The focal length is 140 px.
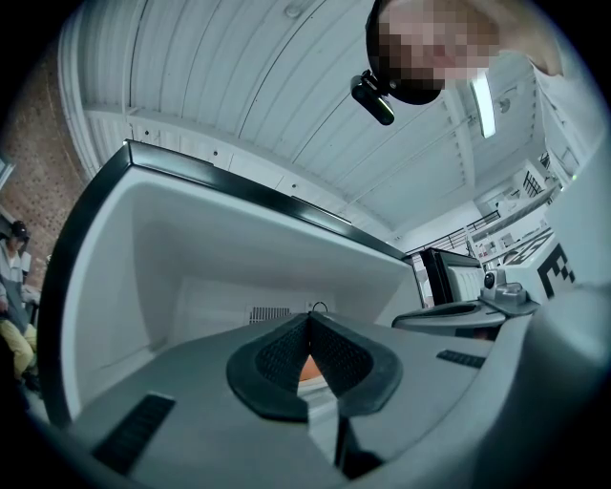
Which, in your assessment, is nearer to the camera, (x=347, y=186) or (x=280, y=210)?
(x=280, y=210)

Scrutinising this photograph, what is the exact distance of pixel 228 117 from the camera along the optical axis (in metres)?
1.162

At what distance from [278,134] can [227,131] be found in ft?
1.959

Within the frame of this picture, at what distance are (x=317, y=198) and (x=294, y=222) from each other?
8.061 ft

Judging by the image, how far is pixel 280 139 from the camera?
148.7cm

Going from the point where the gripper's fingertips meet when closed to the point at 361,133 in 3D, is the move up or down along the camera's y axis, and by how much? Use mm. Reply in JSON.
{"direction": "up", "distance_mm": 1370}

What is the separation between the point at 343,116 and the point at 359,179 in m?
0.986

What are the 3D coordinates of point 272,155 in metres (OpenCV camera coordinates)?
(-0.415, -1.106, 1.615)

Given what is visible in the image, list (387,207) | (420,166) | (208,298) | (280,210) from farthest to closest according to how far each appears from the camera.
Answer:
(387,207) → (420,166) → (208,298) → (280,210)

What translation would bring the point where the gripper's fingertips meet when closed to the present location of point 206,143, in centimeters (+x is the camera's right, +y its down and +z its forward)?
(-110.1, -115.9, 110.9)

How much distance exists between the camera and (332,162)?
1.810 metres

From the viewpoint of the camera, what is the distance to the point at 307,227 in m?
0.121

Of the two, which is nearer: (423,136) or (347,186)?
(423,136)

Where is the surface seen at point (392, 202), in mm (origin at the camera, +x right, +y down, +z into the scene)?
(1699, -797, 2519)

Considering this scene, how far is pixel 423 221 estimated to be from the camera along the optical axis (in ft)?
9.962

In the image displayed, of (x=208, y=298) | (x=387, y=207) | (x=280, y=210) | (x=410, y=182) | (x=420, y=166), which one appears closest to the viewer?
(x=280, y=210)

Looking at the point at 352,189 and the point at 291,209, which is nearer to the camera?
the point at 291,209

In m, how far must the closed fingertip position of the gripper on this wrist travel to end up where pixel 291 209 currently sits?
0.083

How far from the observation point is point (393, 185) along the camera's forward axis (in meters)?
2.129

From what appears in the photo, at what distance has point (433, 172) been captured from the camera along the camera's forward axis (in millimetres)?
1766

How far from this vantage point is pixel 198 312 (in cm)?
18.9

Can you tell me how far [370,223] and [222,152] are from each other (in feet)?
9.771

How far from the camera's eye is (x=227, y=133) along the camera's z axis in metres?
1.313

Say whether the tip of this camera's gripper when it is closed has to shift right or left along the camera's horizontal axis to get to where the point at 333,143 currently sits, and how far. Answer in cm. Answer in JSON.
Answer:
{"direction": "right", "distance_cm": 33.4}

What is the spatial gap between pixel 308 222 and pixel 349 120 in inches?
73.03

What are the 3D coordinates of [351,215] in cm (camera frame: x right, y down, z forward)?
(93.8, -57.9, 284.1)

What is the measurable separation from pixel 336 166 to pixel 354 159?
266 millimetres
